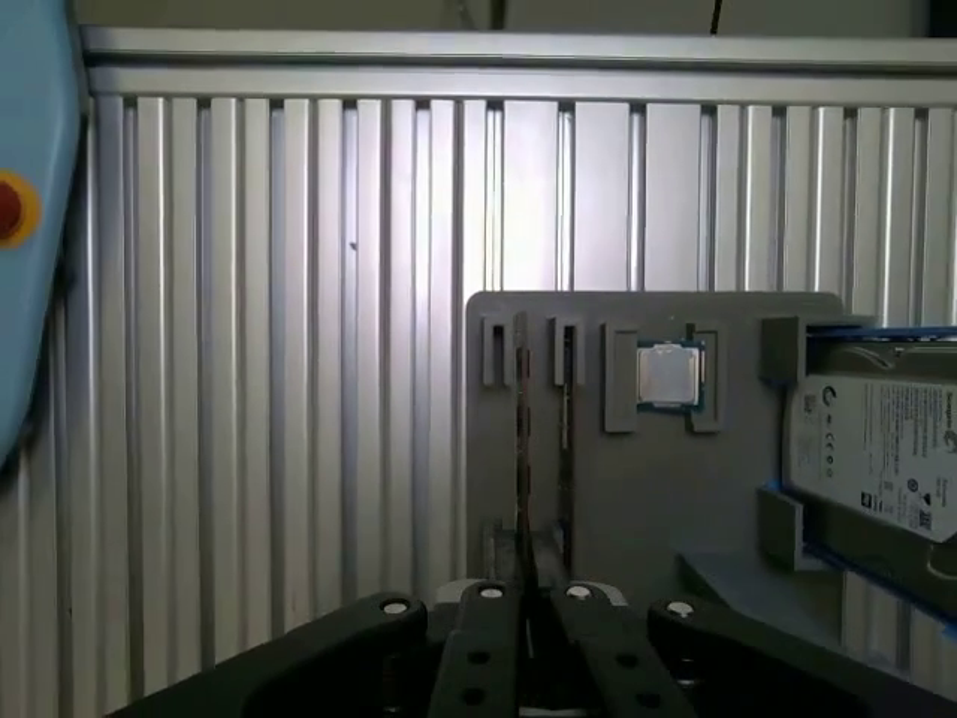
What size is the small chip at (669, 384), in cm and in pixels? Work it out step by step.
True span ≈ 3.5 cm
Edges: (669, 343), (669, 409)
Apparent span = 409 − 343 = 66 px
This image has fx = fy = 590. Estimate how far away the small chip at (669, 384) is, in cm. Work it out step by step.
Depth = focal length × true span ÷ apparent span = 590 × 3.5 ÷ 66 = 31.3 cm
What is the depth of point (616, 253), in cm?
32.3
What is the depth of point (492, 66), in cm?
32.1
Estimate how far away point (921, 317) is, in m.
0.33
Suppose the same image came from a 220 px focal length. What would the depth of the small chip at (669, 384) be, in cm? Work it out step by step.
Depth = focal length × true span ÷ apparent span = 220 × 3.5 ÷ 66 = 11.7 cm
